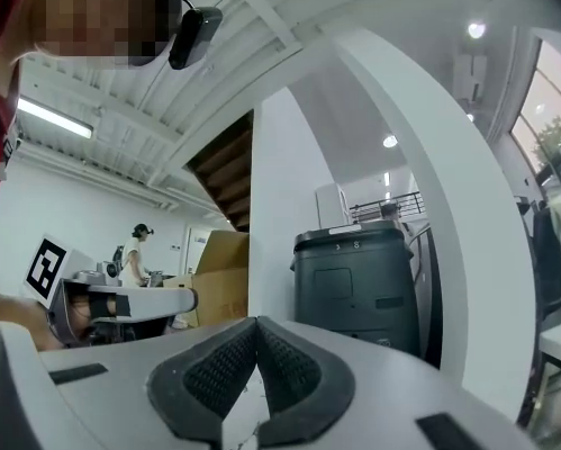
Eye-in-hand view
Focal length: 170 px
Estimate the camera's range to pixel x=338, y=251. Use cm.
About 72.2 cm
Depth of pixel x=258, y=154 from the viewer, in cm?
About 119.9 cm
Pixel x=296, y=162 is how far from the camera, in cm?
About 175.9 cm
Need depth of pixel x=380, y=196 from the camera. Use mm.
About 5356 mm
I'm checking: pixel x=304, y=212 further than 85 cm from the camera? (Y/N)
Y
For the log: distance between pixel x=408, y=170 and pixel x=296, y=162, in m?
About 4.221 m
